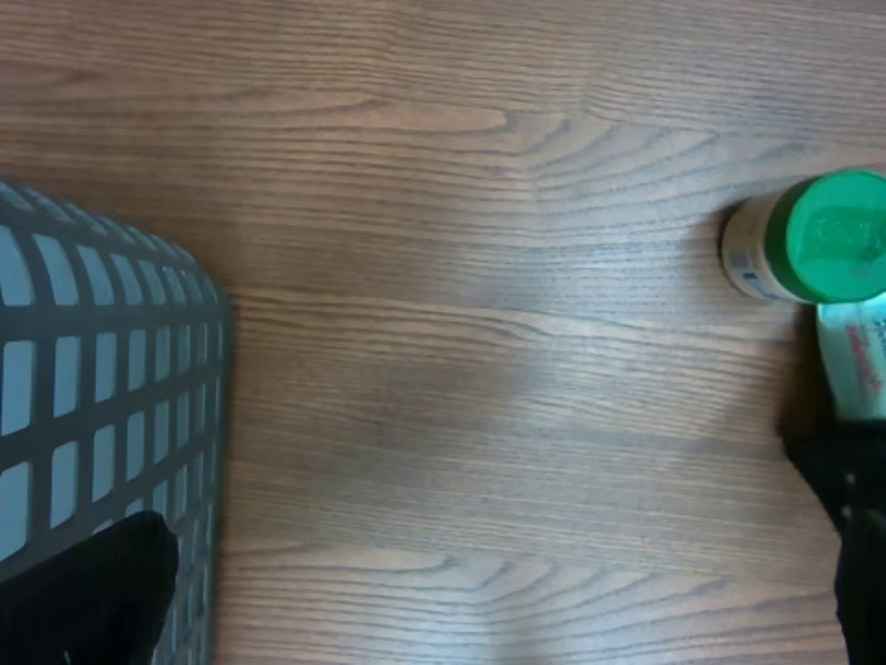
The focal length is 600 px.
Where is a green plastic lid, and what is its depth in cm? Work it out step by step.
Location: (842, 228)
Edge pixels: (840, 172), (840, 302)
Span in pixels = 302 - 172 = 130 px
Physical span ≈ 6.3 cm
Depth = focal length · physical span / span in pixels = 600 · 6.3 / 130 = 29.1 cm
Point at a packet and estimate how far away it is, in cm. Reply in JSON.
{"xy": [862, 326], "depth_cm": 33.8}
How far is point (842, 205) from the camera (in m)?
0.291
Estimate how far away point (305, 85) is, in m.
0.370
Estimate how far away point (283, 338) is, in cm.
38.2
